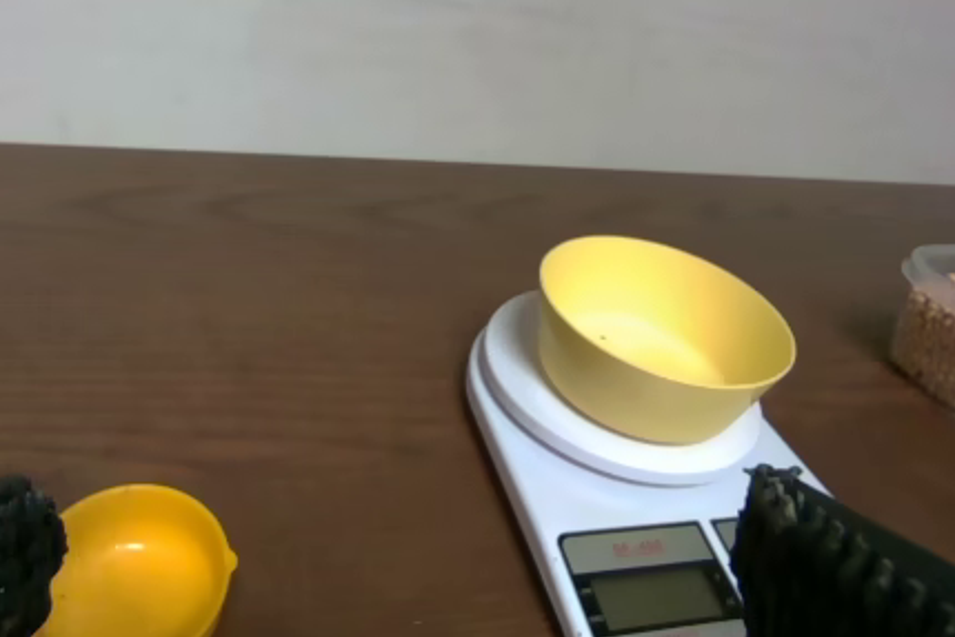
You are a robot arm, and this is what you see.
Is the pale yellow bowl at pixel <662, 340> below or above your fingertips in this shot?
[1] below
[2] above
2
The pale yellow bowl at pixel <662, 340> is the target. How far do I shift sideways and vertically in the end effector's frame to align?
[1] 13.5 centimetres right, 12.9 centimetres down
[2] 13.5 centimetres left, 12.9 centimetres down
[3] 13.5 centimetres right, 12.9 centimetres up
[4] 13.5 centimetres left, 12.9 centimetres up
1
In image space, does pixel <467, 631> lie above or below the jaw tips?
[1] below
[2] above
1
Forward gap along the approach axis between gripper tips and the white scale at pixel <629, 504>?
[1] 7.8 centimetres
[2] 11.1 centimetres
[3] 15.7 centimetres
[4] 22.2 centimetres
3
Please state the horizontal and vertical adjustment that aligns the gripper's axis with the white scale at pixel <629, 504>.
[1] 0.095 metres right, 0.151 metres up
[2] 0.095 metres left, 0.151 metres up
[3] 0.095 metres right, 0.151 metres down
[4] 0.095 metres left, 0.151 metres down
3
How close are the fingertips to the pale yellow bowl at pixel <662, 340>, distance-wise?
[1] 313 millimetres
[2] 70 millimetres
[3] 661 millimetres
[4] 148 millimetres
1
